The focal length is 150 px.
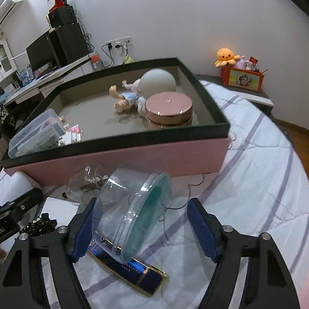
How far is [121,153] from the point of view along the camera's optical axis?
113 millimetres

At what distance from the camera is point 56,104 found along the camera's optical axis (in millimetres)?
265

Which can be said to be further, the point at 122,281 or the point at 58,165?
the point at 58,165

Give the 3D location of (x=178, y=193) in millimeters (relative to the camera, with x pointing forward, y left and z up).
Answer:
(131, -22, -36)

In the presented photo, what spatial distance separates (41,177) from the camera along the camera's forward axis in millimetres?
137

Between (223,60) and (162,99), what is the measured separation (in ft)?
3.479

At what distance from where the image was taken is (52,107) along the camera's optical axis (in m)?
0.251

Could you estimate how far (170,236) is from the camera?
0.346 feet

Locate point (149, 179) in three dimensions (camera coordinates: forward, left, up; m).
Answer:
(0.091, 0.003, -0.016)

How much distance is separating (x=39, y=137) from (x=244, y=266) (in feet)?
0.837

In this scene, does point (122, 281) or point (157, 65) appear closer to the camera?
point (122, 281)

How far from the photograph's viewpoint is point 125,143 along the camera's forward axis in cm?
10.8

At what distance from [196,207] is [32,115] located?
291 mm

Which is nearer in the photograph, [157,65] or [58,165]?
[58,165]

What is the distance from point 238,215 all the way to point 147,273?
0.089 m

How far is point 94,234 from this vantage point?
81 mm

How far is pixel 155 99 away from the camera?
0.136 m
